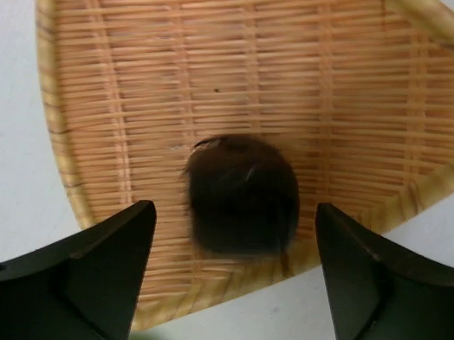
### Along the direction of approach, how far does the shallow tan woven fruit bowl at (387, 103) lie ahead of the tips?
about 1.9 inches

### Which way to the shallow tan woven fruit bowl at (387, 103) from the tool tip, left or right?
right

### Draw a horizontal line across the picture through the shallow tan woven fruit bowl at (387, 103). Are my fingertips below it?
yes

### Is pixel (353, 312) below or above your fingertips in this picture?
below

